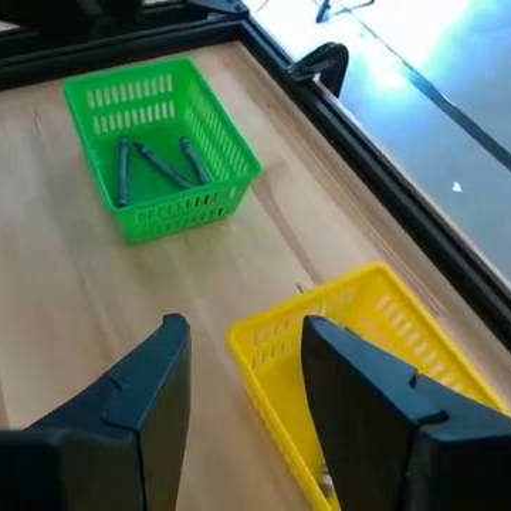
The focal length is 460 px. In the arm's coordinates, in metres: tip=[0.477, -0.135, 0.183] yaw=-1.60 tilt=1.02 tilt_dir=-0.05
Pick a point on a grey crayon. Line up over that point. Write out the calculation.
Grey crayon: at (152, 158)
Where the gripper would land: (219, 494)
Offset right in the picture ≈ -0.057 m
Offset up in the picture ≈ 0.258 m
Picture right, in the arm's axes = (cos(yaw), sin(yaw)) = (cos(-1.60), sin(-1.60)) = (-0.029, -1.000)
Picture up, in the arm's axes = (-sin(yaw), cos(yaw)) = (1.000, -0.029)
Move = offset right * picture right + offset up * picture up = -0.057 * (-0.029, -1.000) + 0.258 * (1.000, -0.029) = (0.260, 0.050) m
New position = tip + move = (0.477, -0.135) + (0.260, 0.050) = (0.737, -0.085) m
Length of the move = sqrt(0.260^2 + 0.050^2) = 0.265 m
Lined up to begin with (within 0.02 m)? 0.265 >= 0.02, so no
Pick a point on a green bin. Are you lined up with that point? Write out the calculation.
Green bin: at (149, 101)
Where the gripper would land: (219, 494)
Offset right in the picture ≈ -0.062 m
Offset up in the picture ≈ 0.309 m
Picture right, in the arm's axes = (cos(yaw), sin(yaw)) = (cos(-1.60), sin(-1.60)) = (-0.029, -1.000)
Picture up, in the arm's axes = (-sin(yaw), cos(yaw)) = (1.000, -0.029)
Move = offset right * picture right + offset up * picture up = -0.062 * (-0.029, -1.000) + 0.309 * (1.000, -0.029) = (0.311, 0.053) m
New position = tip + move = (0.477, -0.135) + (0.311, 0.053) = (0.788, -0.082) m
Length of the move = sqrt(0.311^2 + 0.053^2) = 0.315 m
Lined up (within 0.02 m)? 0.315 >= 0.02, so no
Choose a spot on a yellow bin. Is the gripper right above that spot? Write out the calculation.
Yellow bin: at (366, 300)
Where the gripper would land: (219, 494)
Offset right in the picture ≈ 0.094 m
Offset up in the picture ≈ 0.107 m
Picture right, in the arm's axes = (cos(yaw), sin(yaw)) = (cos(-1.60), sin(-1.60)) = (-0.029, -1.000)
Picture up, in the arm's axes = (-sin(yaw), cos(yaw)) = (1.000, -0.029)
Move = offset right * picture right + offset up * picture up = 0.094 * (-0.029, -1.000) + 0.107 * (1.000, -0.029) = (0.104, -0.097) m
New position = tip + move = (0.477, -0.135) + (0.104, -0.097) = (0.581, -0.232) m
Length of the move = sqrt(0.104^2 + (-0.097)^2) = 0.142 m
Lined up (within 0.02 m)? 0.142 >= 0.02, so no
